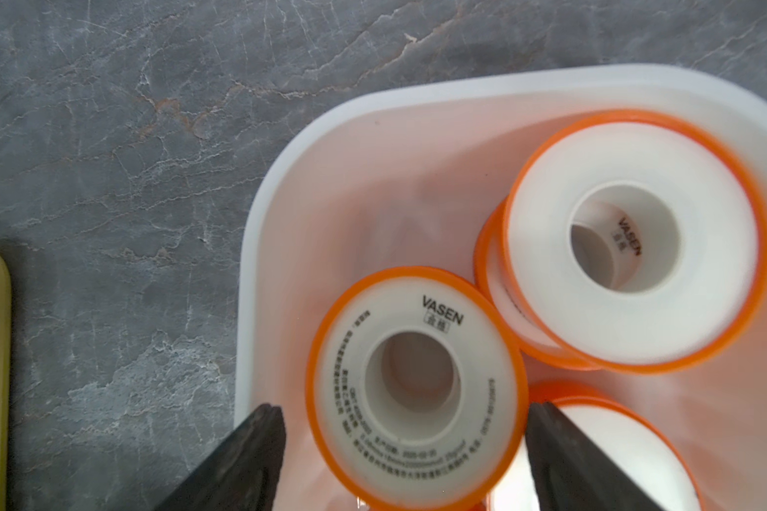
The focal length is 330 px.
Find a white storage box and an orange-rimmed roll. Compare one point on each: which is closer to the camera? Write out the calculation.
White storage box: pixel (430, 190), depth ≈ 15.2 cm
Orange-rimmed roll: pixel (394, 326), depth ≈ 10.8 cm
Depths: 10.8 < 15.2
Closer to the camera: orange-rimmed roll
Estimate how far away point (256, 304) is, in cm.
10.3
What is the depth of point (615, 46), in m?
0.156
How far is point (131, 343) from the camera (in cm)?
18.4
